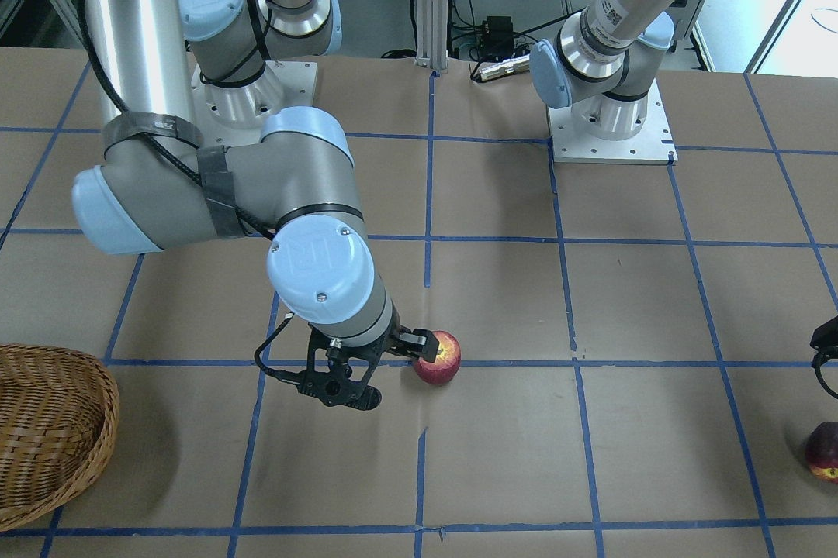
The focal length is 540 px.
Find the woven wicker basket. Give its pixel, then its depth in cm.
(44, 420), 76.6 cm
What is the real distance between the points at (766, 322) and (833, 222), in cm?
29.3
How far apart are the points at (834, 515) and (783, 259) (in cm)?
43.7
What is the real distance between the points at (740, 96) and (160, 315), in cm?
124.2
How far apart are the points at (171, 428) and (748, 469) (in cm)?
84.6
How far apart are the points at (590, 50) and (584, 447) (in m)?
0.60
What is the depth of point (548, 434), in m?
0.81
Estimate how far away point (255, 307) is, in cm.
88.9
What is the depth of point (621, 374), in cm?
86.1
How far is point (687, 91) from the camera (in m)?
1.21
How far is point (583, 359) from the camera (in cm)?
86.8
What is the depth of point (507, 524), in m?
0.74
